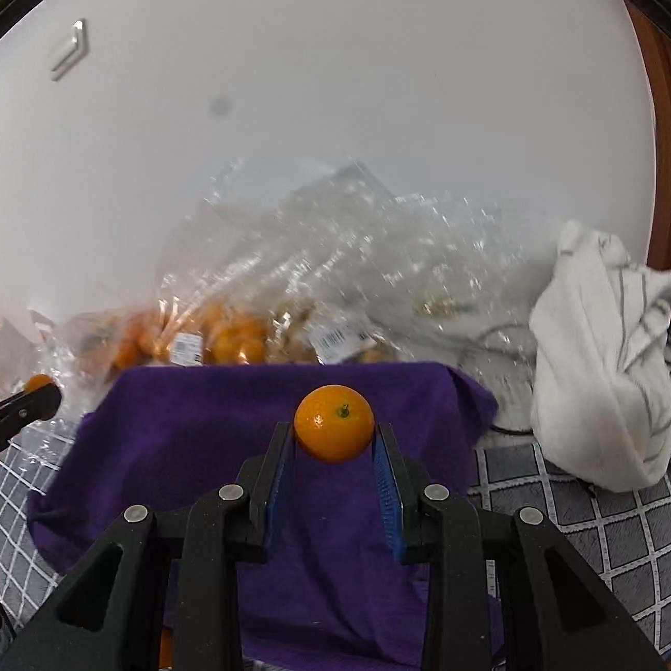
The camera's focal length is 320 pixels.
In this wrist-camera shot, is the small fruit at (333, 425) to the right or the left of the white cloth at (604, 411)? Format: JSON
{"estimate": "left"}
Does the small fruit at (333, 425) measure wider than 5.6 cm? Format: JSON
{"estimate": false}
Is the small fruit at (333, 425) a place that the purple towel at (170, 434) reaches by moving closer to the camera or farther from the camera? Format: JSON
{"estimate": "closer"}
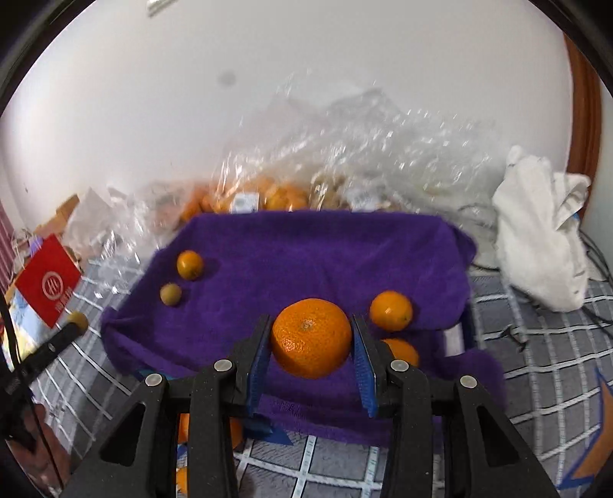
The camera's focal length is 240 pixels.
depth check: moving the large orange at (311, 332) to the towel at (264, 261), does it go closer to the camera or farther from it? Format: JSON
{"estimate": "farther"}
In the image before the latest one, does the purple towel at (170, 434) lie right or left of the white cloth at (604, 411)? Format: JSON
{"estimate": "left"}
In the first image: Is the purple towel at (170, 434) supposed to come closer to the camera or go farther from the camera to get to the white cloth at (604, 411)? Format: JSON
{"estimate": "closer"}
